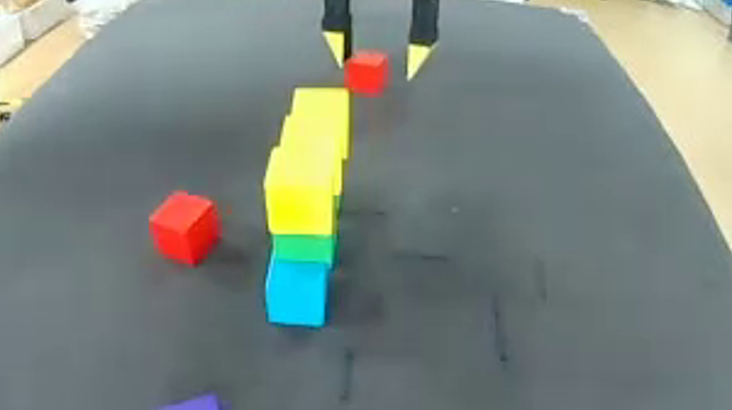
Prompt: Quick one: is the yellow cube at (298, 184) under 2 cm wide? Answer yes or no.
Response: No

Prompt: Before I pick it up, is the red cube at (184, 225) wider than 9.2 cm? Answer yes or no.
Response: No

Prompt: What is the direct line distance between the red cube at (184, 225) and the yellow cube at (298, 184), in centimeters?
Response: Roughly 10.1 cm

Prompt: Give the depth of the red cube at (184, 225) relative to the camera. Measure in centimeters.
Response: Roughly 29.8 cm

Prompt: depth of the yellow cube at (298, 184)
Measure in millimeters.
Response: Roughly 226 mm

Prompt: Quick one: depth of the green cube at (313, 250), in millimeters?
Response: Roughly 261 mm

